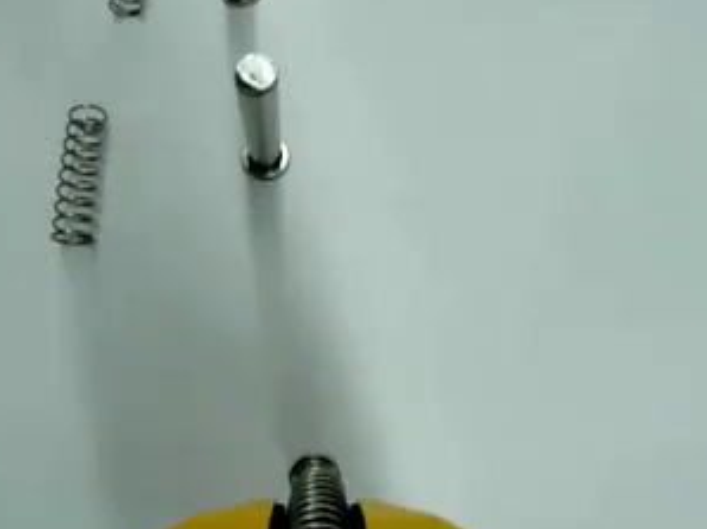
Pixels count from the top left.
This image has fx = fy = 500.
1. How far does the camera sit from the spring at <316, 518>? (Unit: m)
The depth is 0.108 meters.
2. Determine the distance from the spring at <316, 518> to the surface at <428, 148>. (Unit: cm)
Close to 13.3 centimeters.
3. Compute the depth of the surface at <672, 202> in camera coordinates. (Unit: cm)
It's about 19.4 centimeters away.
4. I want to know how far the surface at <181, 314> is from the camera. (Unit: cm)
Approximately 16.0 centimeters.
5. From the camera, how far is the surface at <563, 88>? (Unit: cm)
The surface at <563, 88> sits about 19.8 centimeters away.
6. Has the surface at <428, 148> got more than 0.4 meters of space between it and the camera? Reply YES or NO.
NO
